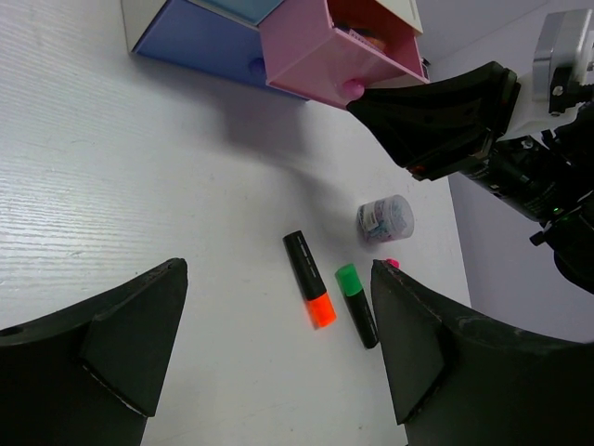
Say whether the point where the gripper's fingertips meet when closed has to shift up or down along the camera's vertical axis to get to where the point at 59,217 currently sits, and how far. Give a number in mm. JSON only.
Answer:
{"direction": "up", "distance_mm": 23}

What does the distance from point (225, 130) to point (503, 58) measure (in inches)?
27.44

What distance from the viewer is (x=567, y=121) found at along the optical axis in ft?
0.788

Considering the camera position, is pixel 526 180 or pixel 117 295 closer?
pixel 117 295

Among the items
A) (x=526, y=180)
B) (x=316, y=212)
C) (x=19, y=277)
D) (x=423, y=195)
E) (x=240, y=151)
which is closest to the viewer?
(x=19, y=277)

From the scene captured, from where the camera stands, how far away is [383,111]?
31.8 cm

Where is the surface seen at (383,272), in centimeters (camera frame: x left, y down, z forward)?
(-3.3, 1.6, 12.8)

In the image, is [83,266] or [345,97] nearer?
[83,266]

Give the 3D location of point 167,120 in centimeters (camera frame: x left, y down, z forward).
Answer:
(10.8, -9.4, 32.1)

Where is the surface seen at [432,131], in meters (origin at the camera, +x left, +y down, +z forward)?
(-0.117, -0.078, 0.299)

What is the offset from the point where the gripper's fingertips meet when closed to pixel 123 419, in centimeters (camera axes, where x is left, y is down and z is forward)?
(3.9, 3.5, -5.3)

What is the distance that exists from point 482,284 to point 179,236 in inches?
25.69

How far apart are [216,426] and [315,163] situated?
30.4cm

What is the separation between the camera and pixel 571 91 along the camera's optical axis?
22.3cm

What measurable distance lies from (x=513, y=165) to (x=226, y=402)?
12.18 inches

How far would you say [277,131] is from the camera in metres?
0.420

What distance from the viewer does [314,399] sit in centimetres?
37.3

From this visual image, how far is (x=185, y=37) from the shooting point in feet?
0.982

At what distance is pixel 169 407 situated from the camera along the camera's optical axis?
27.0 centimetres

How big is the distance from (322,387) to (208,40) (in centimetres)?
35.3

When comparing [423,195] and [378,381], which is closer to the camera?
[378,381]

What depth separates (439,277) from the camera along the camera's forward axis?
2.078 ft

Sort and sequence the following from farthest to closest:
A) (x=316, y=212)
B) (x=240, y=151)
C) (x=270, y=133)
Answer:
(x=316, y=212) > (x=270, y=133) > (x=240, y=151)

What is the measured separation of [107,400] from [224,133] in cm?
30.7

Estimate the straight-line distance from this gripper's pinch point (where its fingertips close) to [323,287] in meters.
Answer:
0.254

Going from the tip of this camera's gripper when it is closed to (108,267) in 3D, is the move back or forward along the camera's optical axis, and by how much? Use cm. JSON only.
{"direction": "forward", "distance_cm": 11.2}

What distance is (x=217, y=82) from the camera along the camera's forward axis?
0.371 meters
